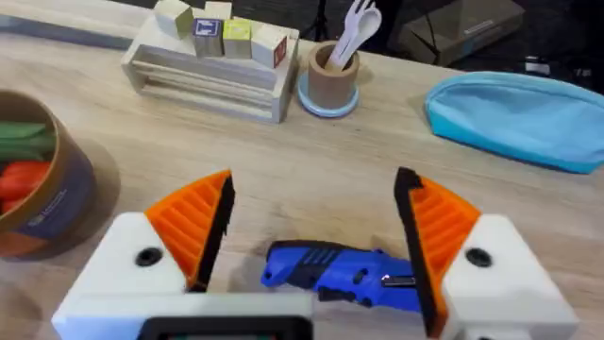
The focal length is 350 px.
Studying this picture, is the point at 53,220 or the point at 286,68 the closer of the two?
the point at 53,220

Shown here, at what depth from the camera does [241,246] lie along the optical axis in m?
0.35

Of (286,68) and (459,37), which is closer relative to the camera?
(286,68)

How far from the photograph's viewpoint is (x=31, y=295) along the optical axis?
31.7 cm

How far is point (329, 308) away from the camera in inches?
13.17

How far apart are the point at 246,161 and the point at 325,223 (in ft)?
0.38

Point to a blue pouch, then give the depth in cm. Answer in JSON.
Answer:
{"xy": [519, 109], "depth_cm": 38.9}

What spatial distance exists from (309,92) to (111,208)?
0.26 meters

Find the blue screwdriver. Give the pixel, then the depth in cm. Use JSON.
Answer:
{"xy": [340, 275], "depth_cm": 30.8}

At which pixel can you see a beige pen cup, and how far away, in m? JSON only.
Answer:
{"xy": [332, 79], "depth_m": 0.386}

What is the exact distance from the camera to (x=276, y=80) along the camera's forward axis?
39.2cm

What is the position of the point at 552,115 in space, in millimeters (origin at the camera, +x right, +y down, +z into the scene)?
(274, -55, 384)

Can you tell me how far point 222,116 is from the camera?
1.399 ft

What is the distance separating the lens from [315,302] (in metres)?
0.33

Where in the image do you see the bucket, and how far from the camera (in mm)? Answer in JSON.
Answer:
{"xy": [38, 190], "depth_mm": 264}

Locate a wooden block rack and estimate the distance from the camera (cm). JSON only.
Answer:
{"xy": [212, 60], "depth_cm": 39.7}

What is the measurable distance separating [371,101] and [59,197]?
14.01 inches

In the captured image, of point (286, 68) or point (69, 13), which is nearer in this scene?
point (286, 68)

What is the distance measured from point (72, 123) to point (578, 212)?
60.4 centimetres

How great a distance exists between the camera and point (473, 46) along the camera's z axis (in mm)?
1726

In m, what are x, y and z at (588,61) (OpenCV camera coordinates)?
(1.364, -0.498, 1.666)

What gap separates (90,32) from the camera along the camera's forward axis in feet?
1.51
